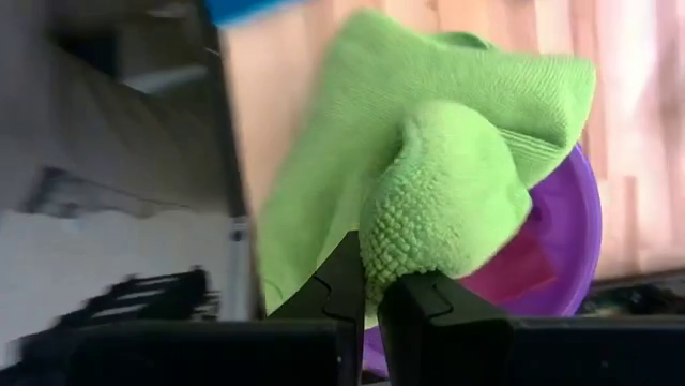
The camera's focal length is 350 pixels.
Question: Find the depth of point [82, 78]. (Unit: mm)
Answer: 486 millimeters

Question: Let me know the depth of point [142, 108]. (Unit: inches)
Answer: 19.8 inches

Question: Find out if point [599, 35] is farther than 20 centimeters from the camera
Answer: Yes

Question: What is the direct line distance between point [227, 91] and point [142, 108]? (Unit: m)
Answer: 0.279 meters

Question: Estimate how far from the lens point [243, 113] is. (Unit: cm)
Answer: 30.4 centimeters

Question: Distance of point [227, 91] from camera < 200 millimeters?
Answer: No

